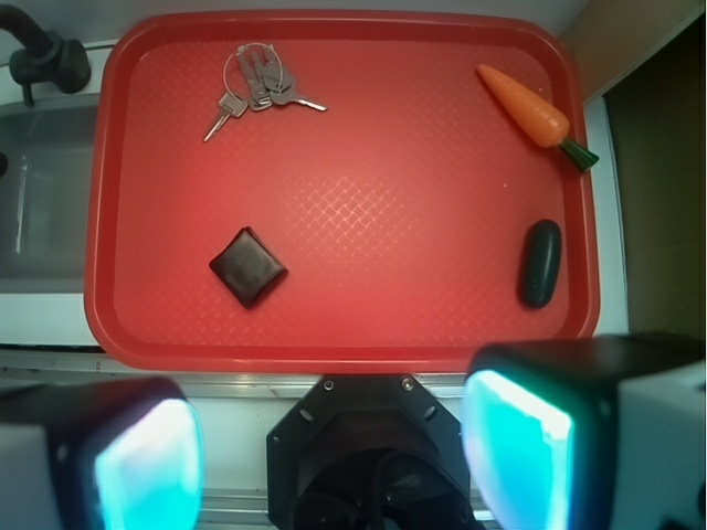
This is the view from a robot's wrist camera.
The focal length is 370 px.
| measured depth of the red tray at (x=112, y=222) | 29.9 centimetres. |
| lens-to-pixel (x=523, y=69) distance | 31.6 centimetres. |
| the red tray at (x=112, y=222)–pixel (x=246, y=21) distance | 20.8 centimetres. |
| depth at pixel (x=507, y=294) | 30.0 centimetres. |
